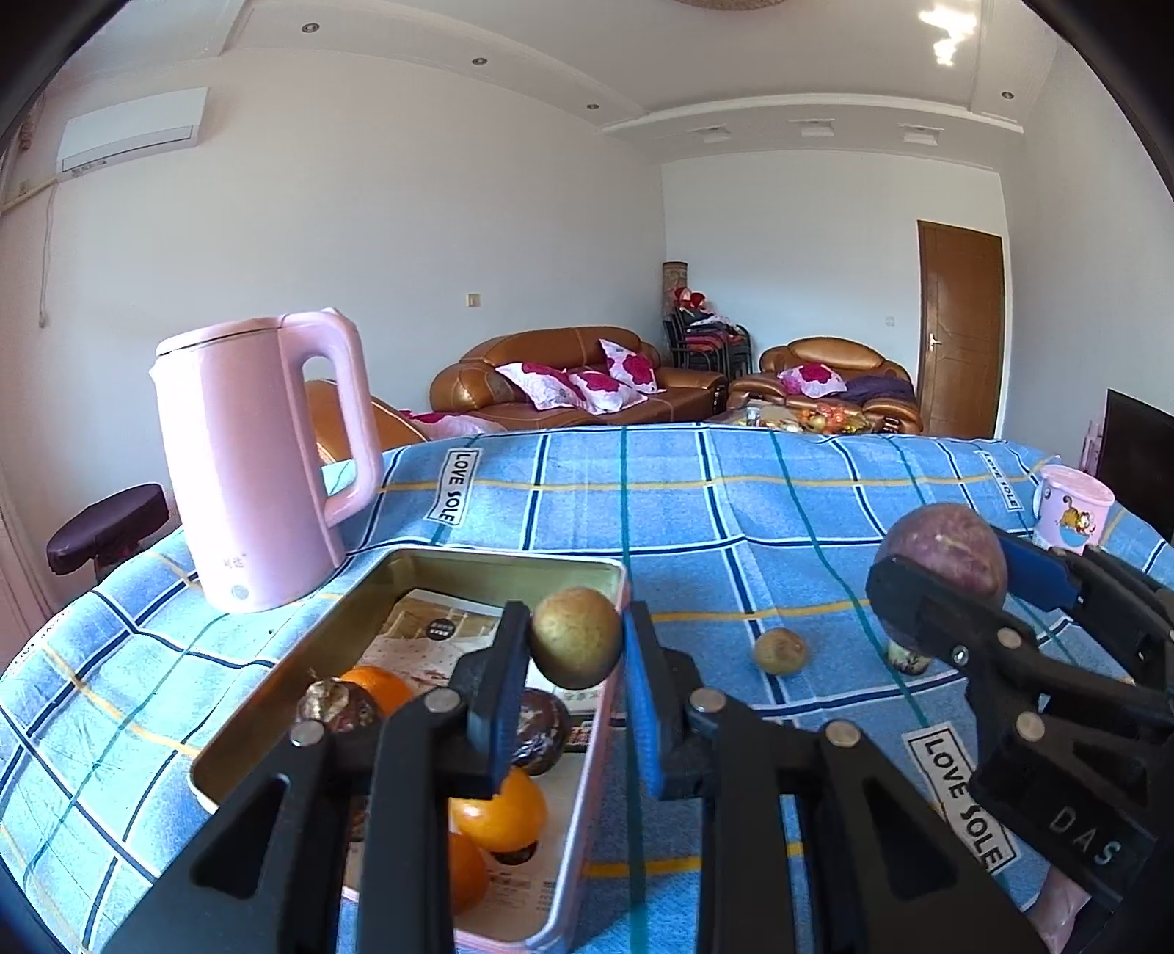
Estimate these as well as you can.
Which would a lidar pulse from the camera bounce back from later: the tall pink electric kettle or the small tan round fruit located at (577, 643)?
the tall pink electric kettle

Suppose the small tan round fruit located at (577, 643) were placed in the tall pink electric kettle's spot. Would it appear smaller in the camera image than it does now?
yes

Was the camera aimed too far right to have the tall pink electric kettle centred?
yes

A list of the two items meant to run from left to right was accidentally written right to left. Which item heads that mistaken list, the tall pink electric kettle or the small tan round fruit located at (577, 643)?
the small tan round fruit

